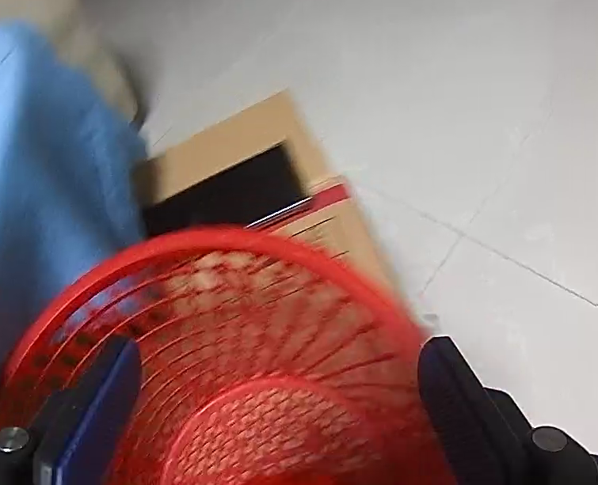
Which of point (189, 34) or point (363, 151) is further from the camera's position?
point (189, 34)

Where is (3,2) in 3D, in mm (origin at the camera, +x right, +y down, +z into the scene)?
(-561, -450, 719)

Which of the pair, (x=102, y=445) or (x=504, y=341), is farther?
(x=504, y=341)

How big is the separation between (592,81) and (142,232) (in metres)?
0.969

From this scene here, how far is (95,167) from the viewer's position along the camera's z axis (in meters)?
0.357

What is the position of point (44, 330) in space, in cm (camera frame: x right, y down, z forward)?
(-13.9, 5.0, 23.9)

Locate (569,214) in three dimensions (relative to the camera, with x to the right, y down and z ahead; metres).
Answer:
(0.475, -0.041, 0.760)

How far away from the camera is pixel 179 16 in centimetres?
159.8

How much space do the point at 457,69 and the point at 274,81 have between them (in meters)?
0.464

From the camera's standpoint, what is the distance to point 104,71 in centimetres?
106.3

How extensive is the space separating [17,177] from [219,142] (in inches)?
8.80

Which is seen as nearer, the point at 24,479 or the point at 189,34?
the point at 24,479

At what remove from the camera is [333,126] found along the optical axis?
1048 millimetres

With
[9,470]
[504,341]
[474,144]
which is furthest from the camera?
[474,144]

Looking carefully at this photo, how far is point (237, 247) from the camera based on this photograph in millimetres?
237

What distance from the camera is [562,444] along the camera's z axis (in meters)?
0.072

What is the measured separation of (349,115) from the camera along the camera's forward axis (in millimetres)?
1049

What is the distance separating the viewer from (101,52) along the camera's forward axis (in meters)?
1.032

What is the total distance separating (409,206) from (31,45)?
2.249 feet

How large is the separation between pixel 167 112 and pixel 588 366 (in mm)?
1179

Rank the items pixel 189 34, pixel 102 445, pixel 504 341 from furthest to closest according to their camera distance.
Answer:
pixel 189 34
pixel 504 341
pixel 102 445

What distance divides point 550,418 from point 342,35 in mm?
1038

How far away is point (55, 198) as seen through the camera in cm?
29.0
